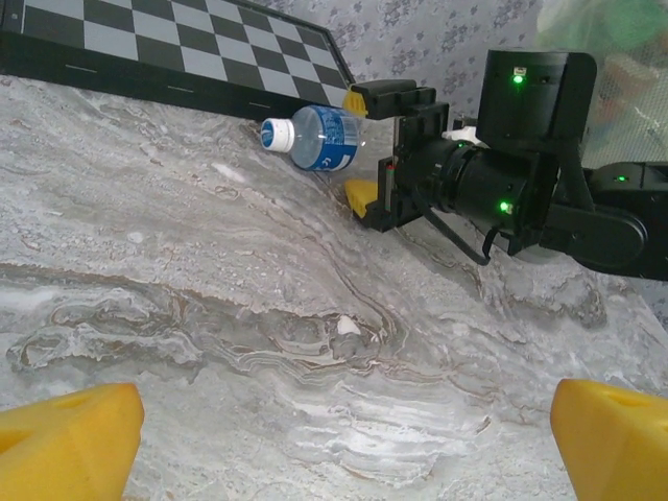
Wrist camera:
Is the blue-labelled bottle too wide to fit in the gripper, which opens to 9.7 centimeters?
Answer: No
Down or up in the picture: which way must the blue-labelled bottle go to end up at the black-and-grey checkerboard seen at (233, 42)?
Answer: Up
